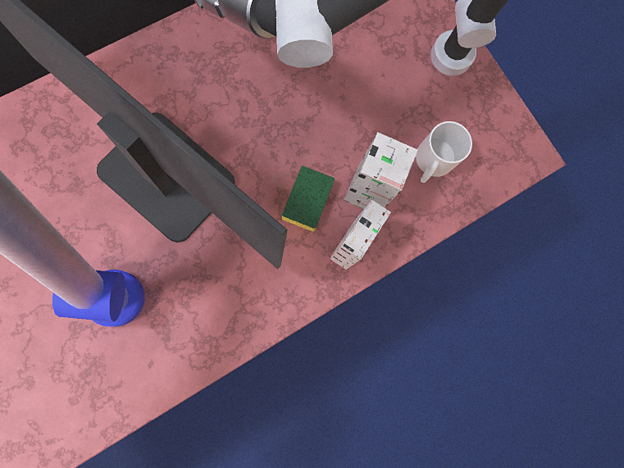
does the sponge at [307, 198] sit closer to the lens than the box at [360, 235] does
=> nope
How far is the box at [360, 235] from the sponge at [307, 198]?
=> 17.4 cm
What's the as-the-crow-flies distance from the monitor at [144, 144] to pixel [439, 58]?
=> 61.8 cm
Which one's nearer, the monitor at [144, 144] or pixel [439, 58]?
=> the monitor at [144, 144]
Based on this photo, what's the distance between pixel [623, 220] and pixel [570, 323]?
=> 47.1 cm
